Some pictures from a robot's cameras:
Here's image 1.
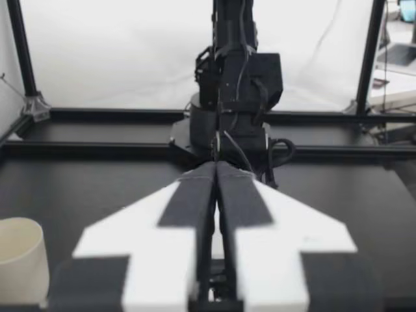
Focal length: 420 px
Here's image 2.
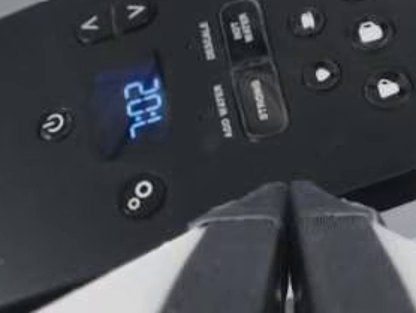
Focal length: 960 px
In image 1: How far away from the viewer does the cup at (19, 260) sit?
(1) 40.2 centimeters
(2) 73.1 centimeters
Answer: 1
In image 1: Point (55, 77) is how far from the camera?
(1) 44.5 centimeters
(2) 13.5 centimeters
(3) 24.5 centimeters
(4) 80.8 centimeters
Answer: 4
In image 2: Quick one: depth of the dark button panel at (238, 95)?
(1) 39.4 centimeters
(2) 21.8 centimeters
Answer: 2
